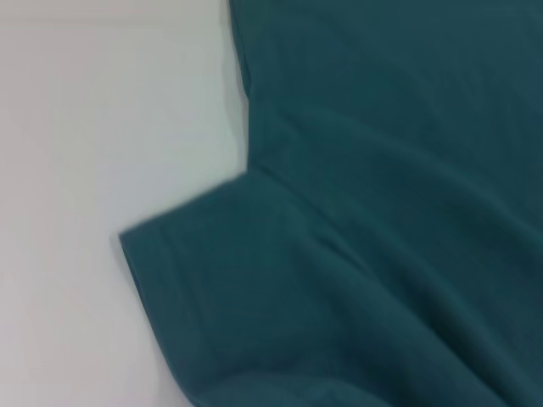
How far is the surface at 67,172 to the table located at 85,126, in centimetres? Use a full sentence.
A string stretched from the surface at 67,172 to the table located at 85,126 would measure 3.2cm.
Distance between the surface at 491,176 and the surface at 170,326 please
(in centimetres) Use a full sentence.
A straight line from the surface at 491,176 to the surface at 170,326 would be 19.7cm long.
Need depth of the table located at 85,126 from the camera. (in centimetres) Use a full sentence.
The table located at 85,126 has a depth from the camera of 28.7cm.
